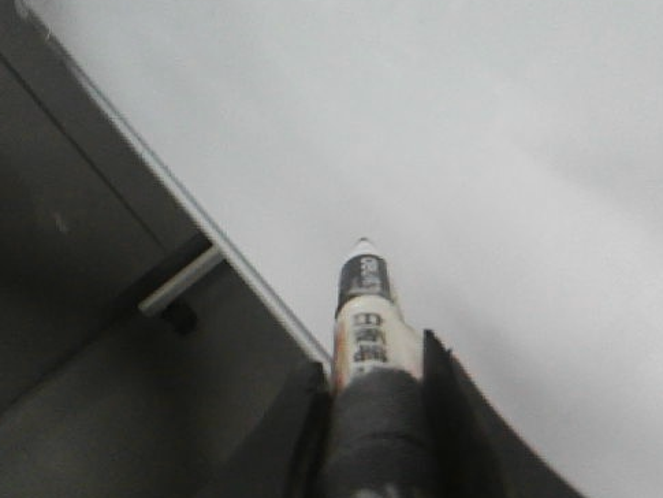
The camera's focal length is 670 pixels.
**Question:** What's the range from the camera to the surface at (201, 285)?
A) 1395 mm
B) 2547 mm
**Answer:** A) 1395 mm

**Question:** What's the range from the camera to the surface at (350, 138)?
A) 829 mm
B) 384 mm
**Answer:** B) 384 mm

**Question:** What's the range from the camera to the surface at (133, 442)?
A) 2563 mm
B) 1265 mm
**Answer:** B) 1265 mm

